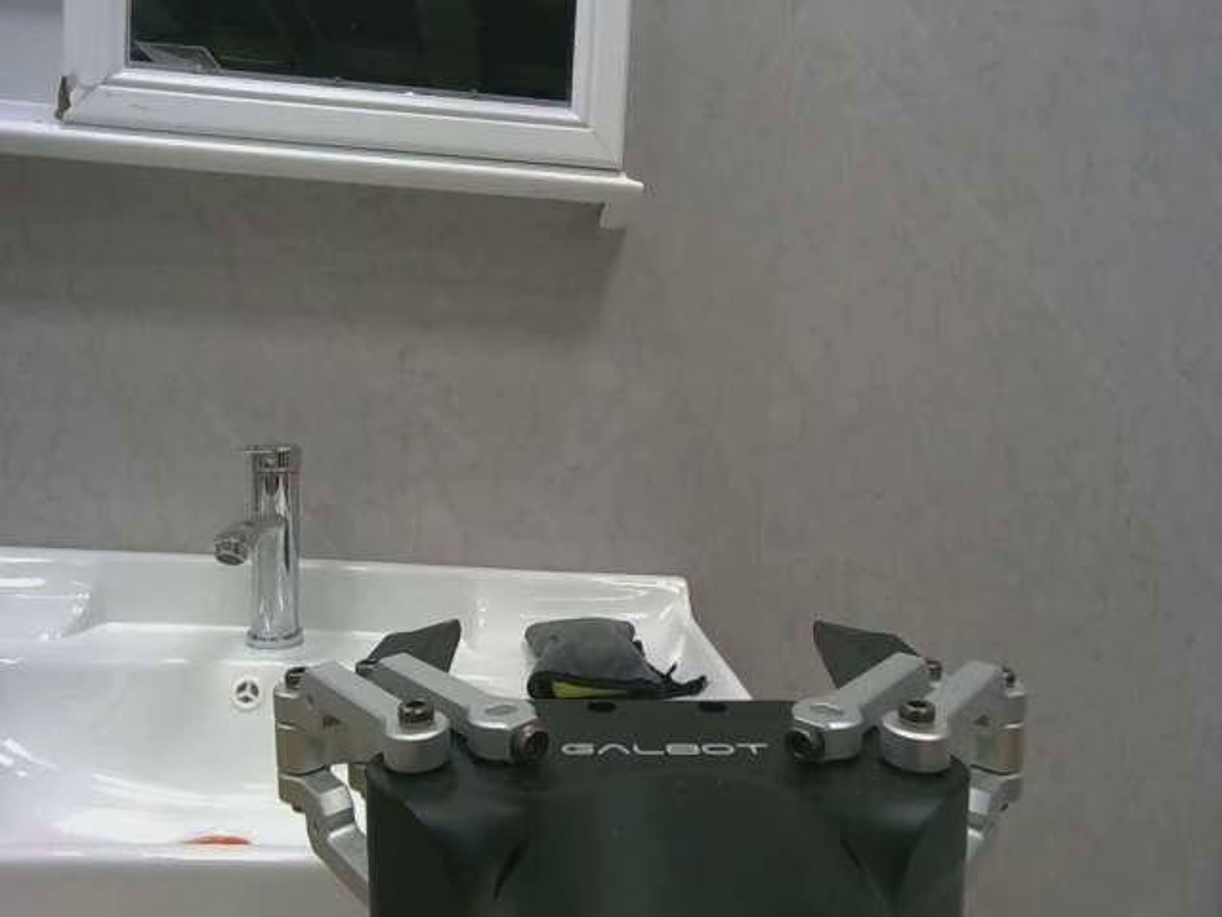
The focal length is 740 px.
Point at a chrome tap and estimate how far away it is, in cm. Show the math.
Pixel: (272, 545)
Endpoints: (255, 446), (259, 648)
Apparent size = √((259 − 255)² + (648 − 446)²) = 202 px
Actual size ≈ 18.9 cm
Depth = focal length × actual size / apparent size = 740 × 18.9 / 202 = 69.2 cm
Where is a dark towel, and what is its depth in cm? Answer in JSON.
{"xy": [592, 656], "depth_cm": 58.8}
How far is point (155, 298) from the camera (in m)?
0.728
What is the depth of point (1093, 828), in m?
0.833
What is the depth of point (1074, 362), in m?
0.800
